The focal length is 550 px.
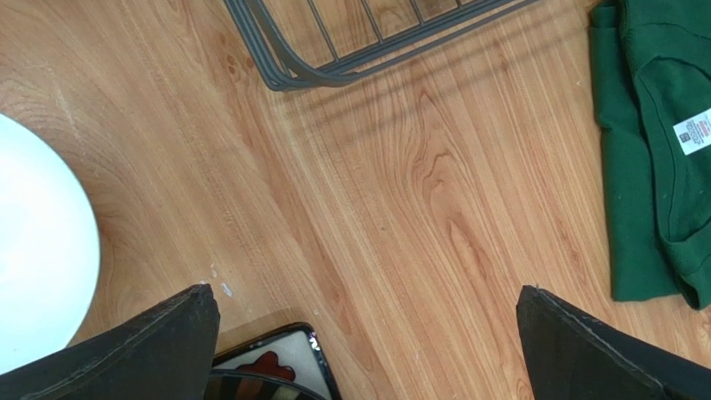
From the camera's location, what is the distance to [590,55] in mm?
409

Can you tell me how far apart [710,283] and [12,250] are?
0.467 metres

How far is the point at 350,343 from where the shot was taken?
33.1cm

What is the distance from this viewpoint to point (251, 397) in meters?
0.270

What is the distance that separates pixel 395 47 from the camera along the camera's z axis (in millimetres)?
340

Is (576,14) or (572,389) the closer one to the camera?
(572,389)

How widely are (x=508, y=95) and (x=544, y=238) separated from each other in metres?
0.104

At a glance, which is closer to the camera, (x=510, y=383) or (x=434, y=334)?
(x=434, y=334)

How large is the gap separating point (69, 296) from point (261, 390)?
101 mm

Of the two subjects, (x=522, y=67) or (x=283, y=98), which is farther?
(x=522, y=67)

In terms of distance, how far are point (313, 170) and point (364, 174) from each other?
32 mm

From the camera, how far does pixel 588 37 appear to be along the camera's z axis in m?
0.410

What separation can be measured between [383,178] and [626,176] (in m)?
0.193

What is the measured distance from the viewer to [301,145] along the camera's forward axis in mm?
322

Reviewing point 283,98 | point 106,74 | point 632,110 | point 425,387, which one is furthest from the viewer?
point 632,110

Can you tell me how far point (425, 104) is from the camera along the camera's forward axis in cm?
35.5

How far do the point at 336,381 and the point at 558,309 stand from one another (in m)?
0.209

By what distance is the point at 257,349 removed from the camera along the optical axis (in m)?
0.290

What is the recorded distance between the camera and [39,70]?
273 mm

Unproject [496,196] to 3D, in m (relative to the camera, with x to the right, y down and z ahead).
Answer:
(0.096, -0.002, 0.375)

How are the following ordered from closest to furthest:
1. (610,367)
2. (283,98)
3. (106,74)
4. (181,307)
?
1. (610,367)
2. (181,307)
3. (106,74)
4. (283,98)

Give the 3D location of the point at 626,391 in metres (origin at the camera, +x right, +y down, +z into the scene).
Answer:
(0.042, 0.030, 0.083)

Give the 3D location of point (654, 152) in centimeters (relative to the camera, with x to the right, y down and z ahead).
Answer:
(22.5, -3.6, 41.0)
